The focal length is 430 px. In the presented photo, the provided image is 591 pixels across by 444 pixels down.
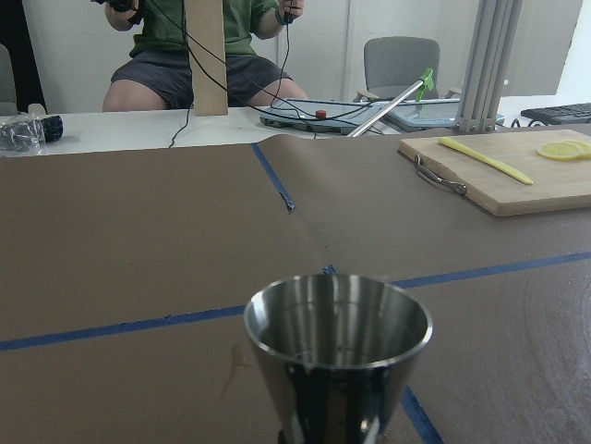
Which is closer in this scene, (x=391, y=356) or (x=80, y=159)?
(x=391, y=356)

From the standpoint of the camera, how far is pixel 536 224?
45.7cm

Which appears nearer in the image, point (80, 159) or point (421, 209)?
point (421, 209)

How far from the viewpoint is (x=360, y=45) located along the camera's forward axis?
260.5cm

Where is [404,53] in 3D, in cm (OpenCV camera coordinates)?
(58.7, -92.2, 231.3)

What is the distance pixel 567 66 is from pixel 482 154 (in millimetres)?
2163

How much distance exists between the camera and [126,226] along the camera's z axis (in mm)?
432

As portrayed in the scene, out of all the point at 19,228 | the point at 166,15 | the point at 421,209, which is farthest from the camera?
the point at 166,15

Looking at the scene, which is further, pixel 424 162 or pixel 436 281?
pixel 424 162

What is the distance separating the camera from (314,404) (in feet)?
0.508

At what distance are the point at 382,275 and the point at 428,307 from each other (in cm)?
5.1

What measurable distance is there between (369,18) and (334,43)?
257mm

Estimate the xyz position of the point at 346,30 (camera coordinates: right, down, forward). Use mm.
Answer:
(301, -1145, 2545)

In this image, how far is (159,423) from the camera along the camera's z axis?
0.773ft

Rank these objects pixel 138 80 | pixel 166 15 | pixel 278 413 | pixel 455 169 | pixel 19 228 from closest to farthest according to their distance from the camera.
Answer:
pixel 278 413
pixel 19 228
pixel 455 169
pixel 138 80
pixel 166 15

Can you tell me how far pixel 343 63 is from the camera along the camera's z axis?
263.0 cm

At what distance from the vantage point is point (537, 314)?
1.064ft

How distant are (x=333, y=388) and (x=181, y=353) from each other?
161mm

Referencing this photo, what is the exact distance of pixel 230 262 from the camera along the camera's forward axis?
1.243ft

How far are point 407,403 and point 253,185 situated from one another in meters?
0.340

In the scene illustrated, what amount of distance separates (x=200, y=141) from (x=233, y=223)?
0.625 m

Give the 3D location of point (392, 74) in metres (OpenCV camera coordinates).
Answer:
(0.529, -0.817, 2.343)

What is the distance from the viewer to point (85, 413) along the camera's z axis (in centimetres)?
24.0
